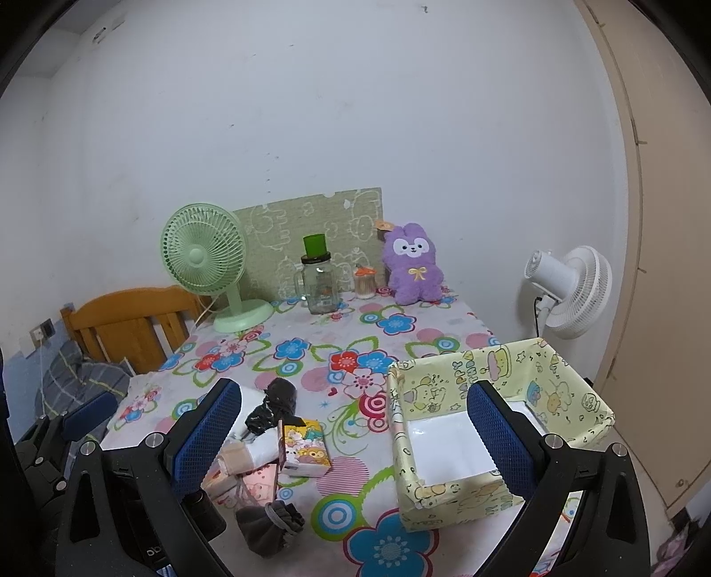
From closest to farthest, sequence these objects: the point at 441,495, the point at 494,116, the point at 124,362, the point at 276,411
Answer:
the point at 441,495, the point at 276,411, the point at 494,116, the point at 124,362

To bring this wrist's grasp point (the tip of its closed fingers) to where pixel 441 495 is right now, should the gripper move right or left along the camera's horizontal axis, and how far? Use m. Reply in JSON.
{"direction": "right", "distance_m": 0.055}

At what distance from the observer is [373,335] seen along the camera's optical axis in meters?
0.53

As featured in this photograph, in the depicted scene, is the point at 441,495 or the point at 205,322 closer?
the point at 441,495

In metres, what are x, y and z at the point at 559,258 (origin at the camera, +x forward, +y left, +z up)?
(0.754, -0.723, 0.163)

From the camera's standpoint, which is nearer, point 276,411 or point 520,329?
point 276,411

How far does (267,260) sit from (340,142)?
38.8 cm

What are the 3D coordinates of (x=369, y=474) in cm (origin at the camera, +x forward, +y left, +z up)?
(25.5, -1.7, -18.4)

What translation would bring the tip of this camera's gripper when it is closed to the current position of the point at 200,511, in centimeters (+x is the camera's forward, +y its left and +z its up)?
(-6.6, 5.4, -3.5)

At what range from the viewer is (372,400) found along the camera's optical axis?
369 mm

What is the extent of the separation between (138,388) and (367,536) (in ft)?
2.53

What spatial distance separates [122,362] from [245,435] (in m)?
0.93

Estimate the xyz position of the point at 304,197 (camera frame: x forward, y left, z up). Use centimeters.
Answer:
(69.0, 13.1, 28.8)

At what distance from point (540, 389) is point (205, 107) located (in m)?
0.99

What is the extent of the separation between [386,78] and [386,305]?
63.1cm

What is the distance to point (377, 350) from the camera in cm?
48.3

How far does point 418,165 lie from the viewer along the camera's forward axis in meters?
0.66

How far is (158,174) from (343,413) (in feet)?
2.83

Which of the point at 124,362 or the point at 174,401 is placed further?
the point at 124,362

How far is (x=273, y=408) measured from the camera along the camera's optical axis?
325 millimetres

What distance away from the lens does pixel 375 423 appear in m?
0.33

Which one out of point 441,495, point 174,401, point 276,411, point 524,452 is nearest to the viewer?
point 524,452

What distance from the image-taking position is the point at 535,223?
0.71m

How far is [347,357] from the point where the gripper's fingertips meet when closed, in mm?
350

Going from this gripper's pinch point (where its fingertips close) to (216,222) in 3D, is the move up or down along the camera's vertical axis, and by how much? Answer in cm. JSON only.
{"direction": "up", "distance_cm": 20.6}

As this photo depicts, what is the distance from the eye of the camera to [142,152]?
1.929 ft

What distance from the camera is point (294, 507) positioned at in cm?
20.1
